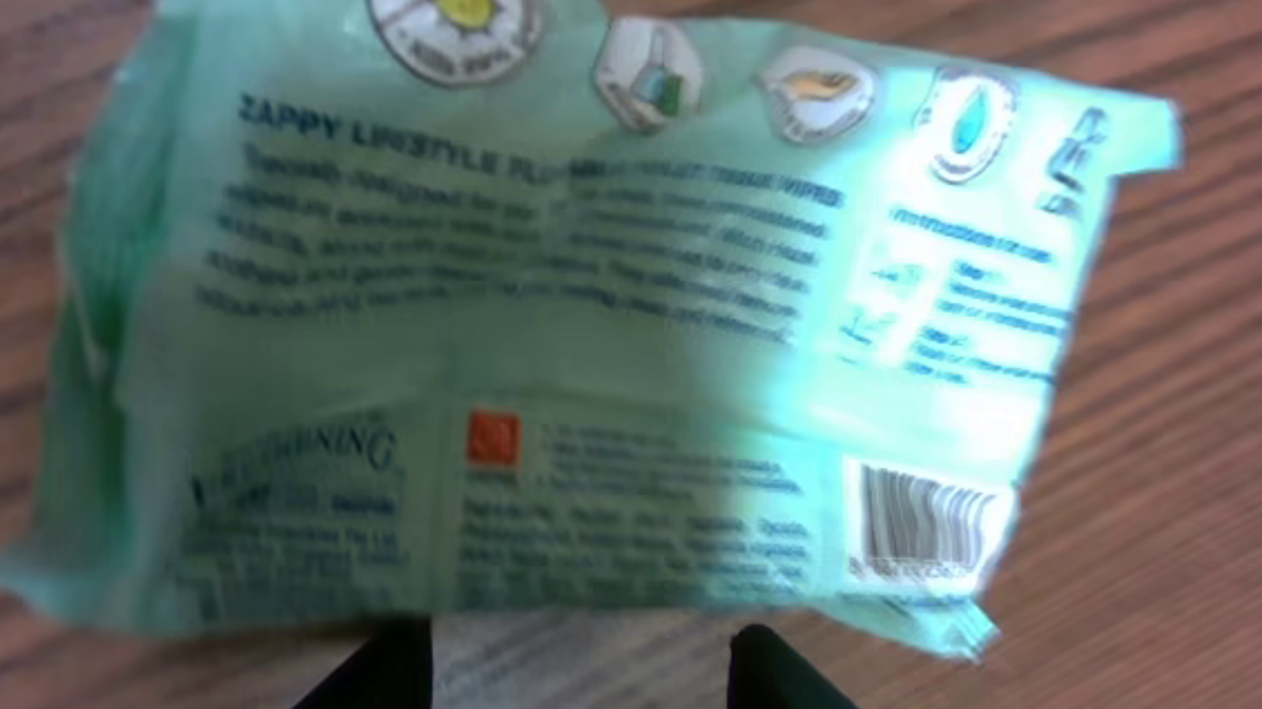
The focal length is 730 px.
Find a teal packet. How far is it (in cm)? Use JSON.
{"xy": [576, 295], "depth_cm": 9.4}
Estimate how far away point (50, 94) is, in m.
0.079
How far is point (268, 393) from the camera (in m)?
0.089
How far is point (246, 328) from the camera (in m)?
0.086
